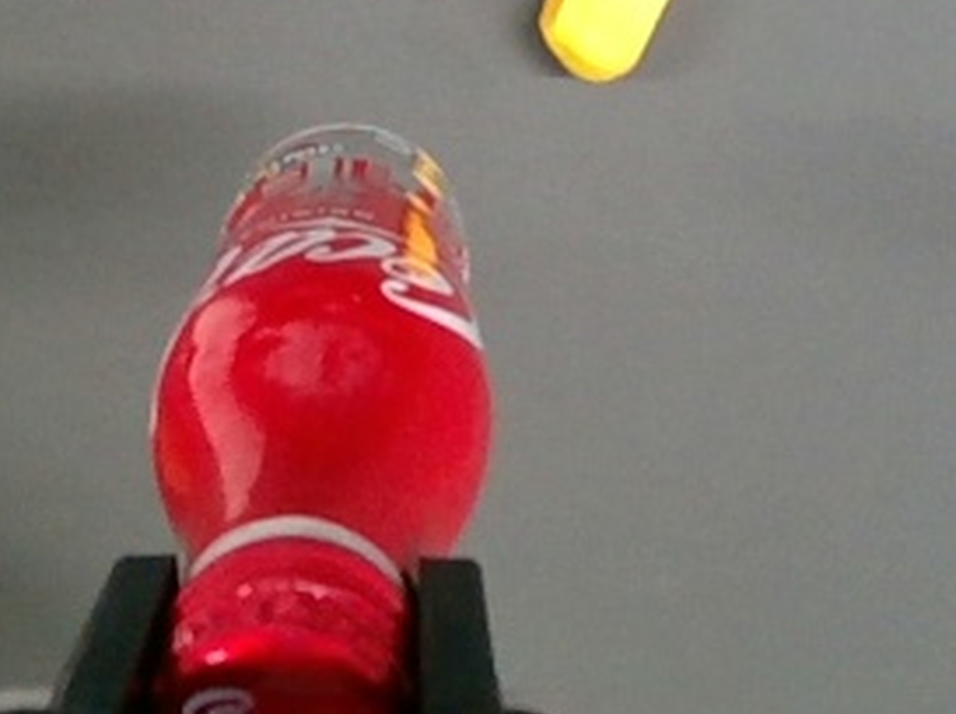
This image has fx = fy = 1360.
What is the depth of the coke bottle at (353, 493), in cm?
18.1
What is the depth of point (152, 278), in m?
0.594
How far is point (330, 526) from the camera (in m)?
0.143
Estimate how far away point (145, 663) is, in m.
0.133
